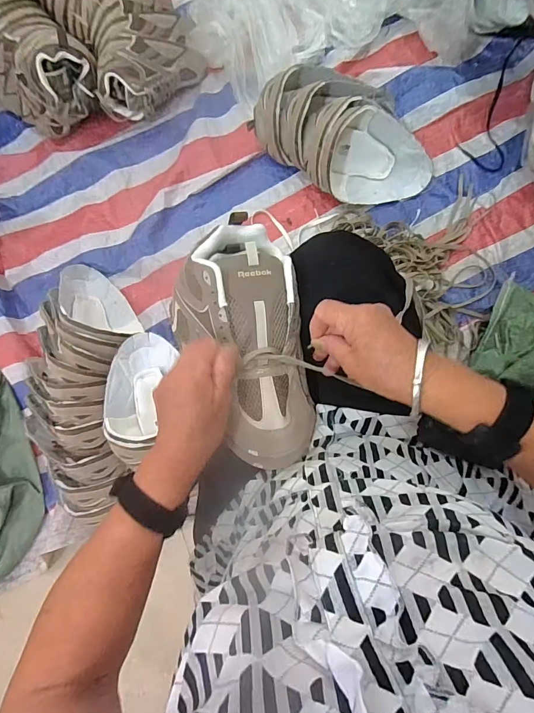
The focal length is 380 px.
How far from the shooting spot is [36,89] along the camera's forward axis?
2.605ft

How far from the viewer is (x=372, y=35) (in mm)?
811

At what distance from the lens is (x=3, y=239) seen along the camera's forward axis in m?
0.91

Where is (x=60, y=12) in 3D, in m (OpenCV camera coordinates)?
(-0.464, -0.772, 0.854)

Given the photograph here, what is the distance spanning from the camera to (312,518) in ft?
0.97

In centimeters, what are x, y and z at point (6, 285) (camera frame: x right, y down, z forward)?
(-61.2, -16.8, 89.5)

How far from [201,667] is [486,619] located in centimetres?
16.5

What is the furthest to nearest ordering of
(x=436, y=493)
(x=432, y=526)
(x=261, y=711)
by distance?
(x=436, y=493)
(x=432, y=526)
(x=261, y=711)

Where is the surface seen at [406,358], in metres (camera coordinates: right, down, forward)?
(0.112, 0.002, 0.307)

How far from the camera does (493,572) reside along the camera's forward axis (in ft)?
0.73

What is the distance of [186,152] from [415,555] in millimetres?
894

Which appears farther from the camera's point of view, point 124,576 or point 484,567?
point 124,576

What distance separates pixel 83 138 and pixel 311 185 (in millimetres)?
594

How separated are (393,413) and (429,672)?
23.4 cm

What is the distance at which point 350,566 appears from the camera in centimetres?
22.7

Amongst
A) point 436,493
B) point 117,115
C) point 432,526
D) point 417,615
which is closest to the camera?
point 417,615

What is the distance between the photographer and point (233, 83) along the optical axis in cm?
84.5

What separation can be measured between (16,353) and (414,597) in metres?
0.93

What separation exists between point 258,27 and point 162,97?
0.25 metres

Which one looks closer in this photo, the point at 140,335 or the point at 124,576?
the point at 124,576

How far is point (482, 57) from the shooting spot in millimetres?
813

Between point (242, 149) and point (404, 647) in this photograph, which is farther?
point (242, 149)

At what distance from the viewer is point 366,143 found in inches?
30.27
